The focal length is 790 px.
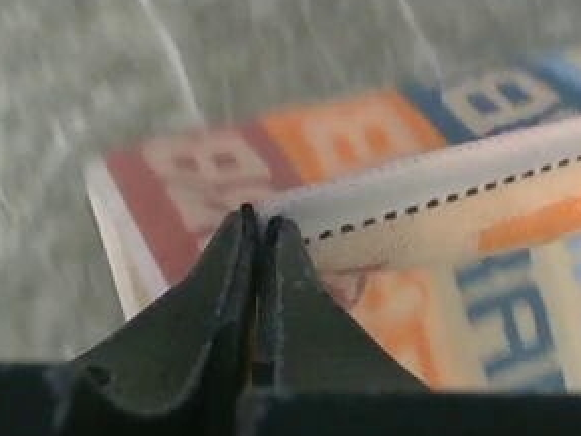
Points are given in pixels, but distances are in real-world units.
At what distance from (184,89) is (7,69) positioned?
0.226 ft

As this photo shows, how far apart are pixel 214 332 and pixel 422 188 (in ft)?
0.271

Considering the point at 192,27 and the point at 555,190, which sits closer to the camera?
the point at 555,190

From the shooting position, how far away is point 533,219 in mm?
179

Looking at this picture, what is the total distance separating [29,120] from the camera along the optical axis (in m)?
0.302

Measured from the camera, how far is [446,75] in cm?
35.8

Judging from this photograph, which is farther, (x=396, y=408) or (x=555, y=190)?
(x=555, y=190)

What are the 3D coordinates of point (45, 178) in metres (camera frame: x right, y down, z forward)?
(-0.094, -0.015, 0.304)

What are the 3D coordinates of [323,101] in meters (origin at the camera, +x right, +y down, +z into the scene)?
(0.015, -0.051, 0.341)

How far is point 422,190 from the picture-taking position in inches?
6.46

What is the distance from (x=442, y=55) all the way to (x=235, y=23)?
0.099 m

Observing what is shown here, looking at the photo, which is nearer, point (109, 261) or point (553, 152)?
point (553, 152)

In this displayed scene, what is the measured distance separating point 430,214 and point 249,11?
19.1cm

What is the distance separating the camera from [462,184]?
0.168 meters

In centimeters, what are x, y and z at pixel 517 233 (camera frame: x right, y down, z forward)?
(5.1, 0.3, 17.8)

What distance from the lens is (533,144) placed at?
0.174m

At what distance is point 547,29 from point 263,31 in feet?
0.476

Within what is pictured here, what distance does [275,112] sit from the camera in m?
0.333

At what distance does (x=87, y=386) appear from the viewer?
0.139 feet

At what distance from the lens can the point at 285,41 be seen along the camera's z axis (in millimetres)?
335

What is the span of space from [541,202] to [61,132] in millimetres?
196

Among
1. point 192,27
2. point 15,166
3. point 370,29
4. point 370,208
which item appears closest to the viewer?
point 370,208

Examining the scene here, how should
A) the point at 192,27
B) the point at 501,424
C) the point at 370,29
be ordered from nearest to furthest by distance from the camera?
the point at 501,424 → the point at 192,27 → the point at 370,29
